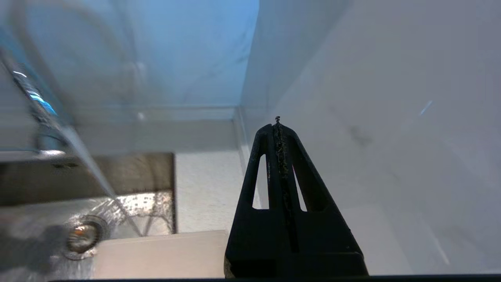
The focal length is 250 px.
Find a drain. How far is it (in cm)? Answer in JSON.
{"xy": [89, 231], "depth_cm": 66.9}
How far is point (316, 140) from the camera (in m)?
0.280
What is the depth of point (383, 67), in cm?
18.2
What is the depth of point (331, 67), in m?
0.247
